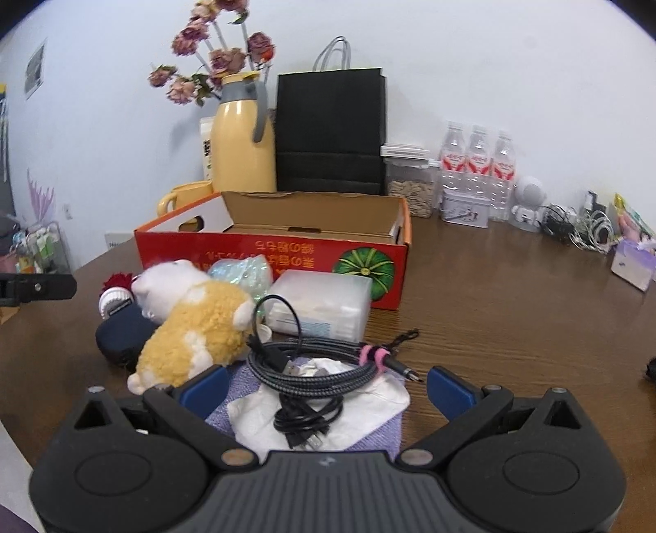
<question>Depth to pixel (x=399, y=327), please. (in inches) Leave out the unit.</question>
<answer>11.0</answer>
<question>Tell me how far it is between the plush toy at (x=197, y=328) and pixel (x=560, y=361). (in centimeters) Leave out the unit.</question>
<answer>31.2</answer>
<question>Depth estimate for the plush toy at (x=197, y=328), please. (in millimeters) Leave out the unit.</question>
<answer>181</answer>
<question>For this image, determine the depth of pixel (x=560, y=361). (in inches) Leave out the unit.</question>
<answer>8.9</answer>
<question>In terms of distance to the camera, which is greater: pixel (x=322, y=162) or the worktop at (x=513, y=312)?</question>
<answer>pixel (x=322, y=162)</answer>
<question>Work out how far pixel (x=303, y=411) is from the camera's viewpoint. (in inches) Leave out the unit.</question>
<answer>6.5</answer>
